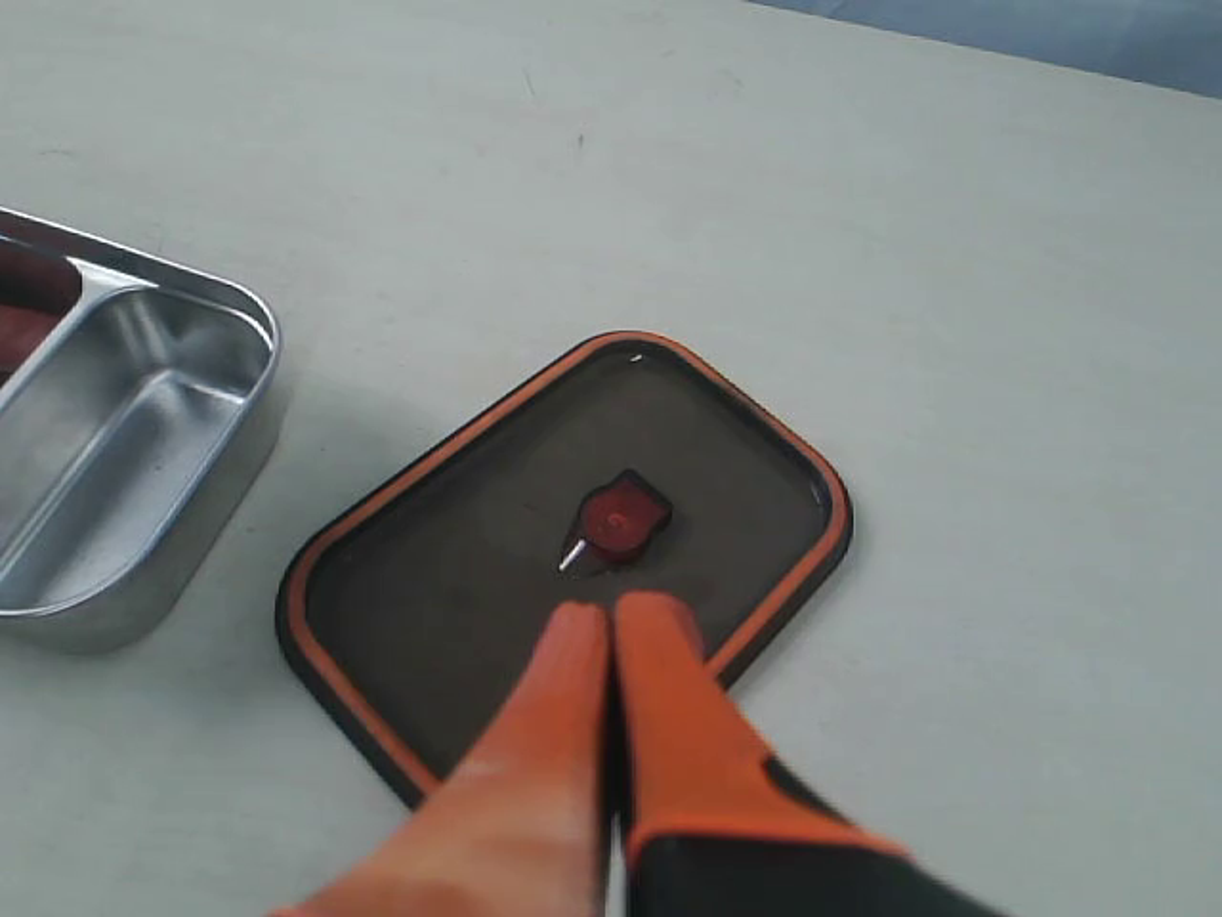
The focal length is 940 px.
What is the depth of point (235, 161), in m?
0.501
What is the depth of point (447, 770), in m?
0.330
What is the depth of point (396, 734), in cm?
32.9
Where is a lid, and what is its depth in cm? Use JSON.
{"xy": [625, 472], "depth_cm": 40.2}
